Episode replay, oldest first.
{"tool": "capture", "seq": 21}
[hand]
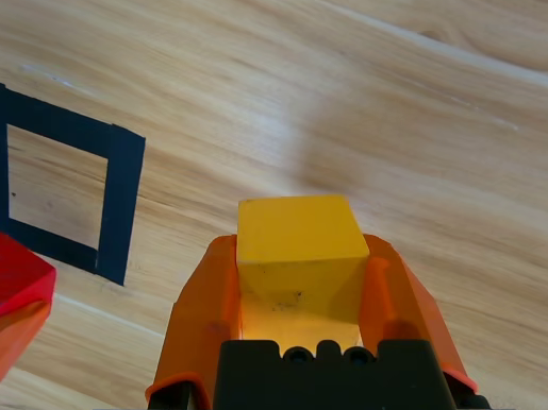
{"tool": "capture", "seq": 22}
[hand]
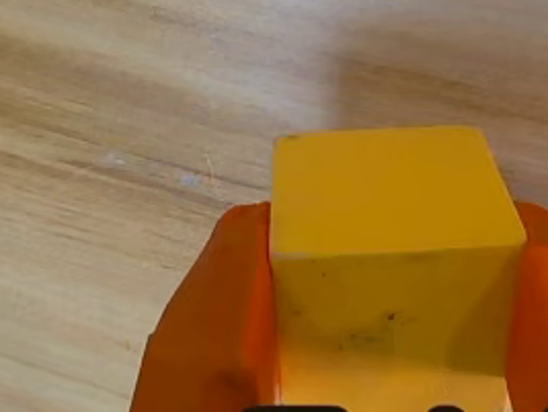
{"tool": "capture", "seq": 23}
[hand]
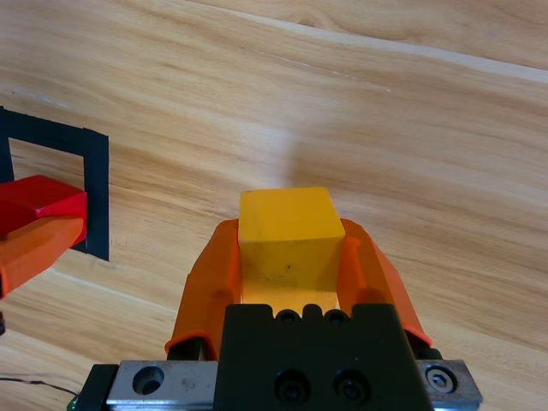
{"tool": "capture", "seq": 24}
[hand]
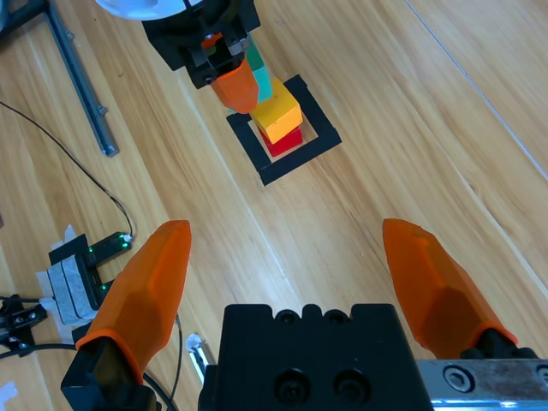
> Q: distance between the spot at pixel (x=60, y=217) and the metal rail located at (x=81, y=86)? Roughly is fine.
18 centimeters
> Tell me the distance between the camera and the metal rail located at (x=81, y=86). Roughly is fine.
44 centimeters
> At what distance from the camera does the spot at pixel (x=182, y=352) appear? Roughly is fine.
37 centimeters
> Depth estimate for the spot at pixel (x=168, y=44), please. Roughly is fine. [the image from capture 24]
20 centimeters
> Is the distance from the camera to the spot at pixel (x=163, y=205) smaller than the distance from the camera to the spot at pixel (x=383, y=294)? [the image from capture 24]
No
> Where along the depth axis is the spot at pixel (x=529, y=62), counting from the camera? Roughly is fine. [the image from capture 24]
36 centimeters
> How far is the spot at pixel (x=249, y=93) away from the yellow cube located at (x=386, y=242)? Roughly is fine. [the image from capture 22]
7 centimeters
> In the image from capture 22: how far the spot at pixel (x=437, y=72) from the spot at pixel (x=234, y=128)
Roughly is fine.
5 centimeters
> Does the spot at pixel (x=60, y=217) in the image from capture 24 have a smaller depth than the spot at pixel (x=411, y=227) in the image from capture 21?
No
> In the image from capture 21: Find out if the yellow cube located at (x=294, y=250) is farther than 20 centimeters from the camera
No
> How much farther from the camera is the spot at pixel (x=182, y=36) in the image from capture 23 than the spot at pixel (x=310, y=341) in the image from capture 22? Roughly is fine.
5 centimeters
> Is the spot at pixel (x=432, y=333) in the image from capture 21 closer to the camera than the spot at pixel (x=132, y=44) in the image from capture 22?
Yes
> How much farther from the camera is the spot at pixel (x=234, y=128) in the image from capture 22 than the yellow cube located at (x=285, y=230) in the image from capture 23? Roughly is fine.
6 centimeters
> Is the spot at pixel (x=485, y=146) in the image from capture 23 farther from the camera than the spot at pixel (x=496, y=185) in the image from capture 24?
No
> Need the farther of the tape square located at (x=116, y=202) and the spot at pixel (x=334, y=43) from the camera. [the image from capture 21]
The tape square located at (x=116, y=202)
